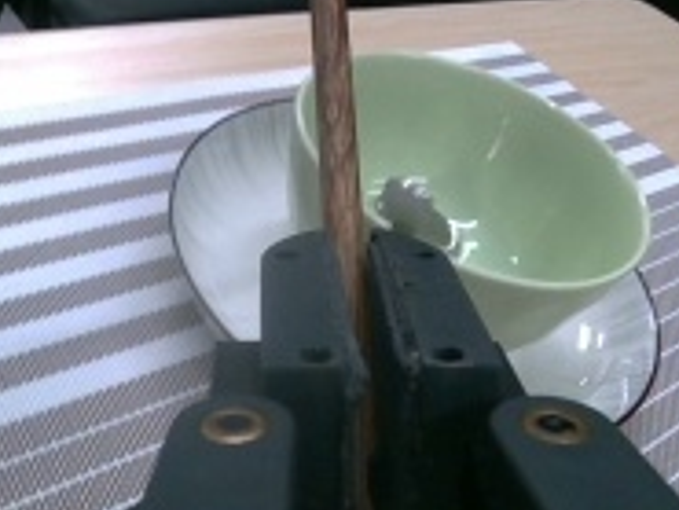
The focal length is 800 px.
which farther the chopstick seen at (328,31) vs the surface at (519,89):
the surface at (519,89)
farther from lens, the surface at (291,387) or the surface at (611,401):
the surface at (611,401)
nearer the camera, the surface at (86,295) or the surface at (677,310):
the surface at (86,295)
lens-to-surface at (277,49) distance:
17.1 inches
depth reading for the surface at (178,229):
10.3 inches
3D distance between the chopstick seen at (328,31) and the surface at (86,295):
6.7 inches
